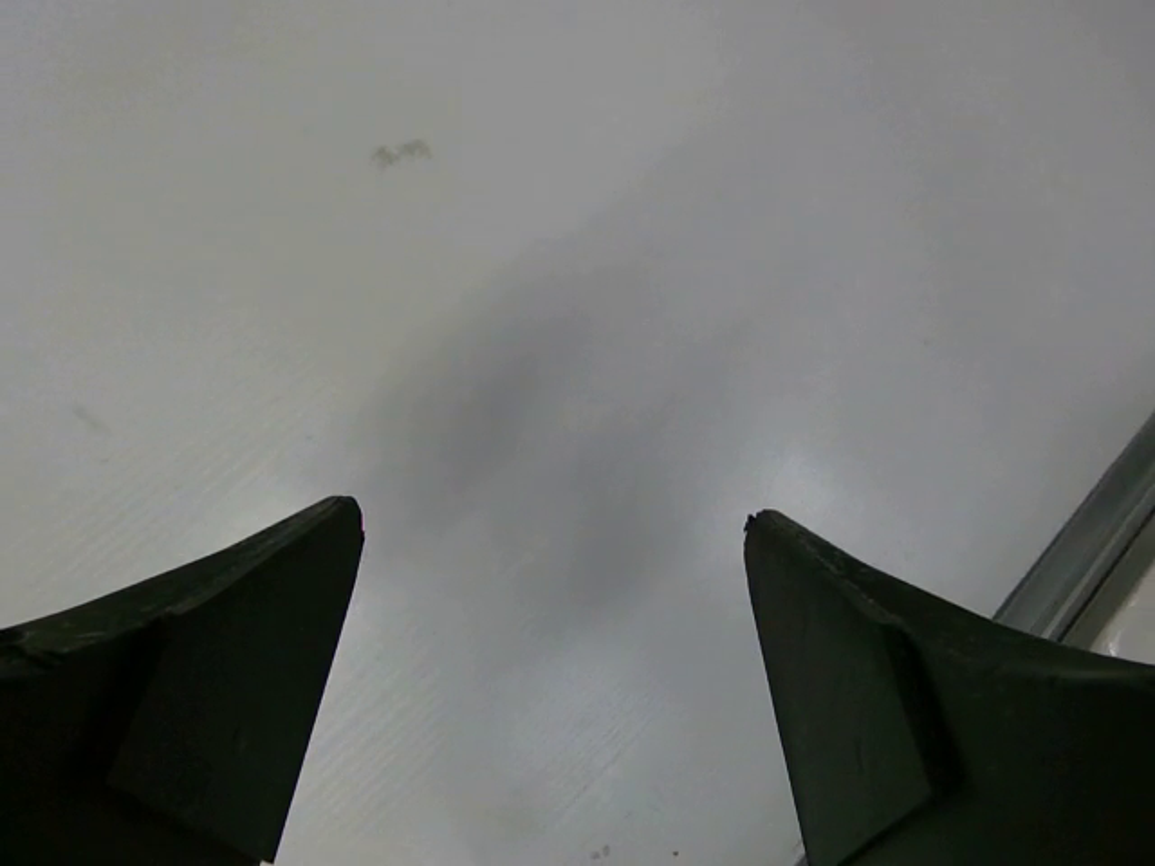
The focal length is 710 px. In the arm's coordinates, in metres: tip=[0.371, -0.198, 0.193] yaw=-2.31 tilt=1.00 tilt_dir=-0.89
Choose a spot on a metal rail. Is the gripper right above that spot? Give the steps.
Metal rail: pixel (1083, 542)
Going straight down, the gripper lands at: (472, 513)
Offset right in the picture ≈ 0.354 m
Offset up in the picture ≈ -0.014 m
Picture right, in the arm's axes = (cos(yaw), sin(yaw)) = (cos(-2.31), sin(-2.31)) = (-0.674, -0.739)
Picture up, in the arm's axes = (-sin(yaw), cos(yaw)) = (0.739, -0.674)
Move = offset right × picture right + offset up × picture up = 0.354 × (-0.674, -0.739) + (-0.014) × (0.739, -0.674) = (-0.249, -0.252) m
New position = tip + move = (0.371, -0.198) + (-0.249, -0.252) = (0.122, -0.450) m
Length of the move = √((-0.249)² + (-0.252)²) = 0.354 m
Lined up (within 0.02 m)? 0.354 ≥ 0.02, so no
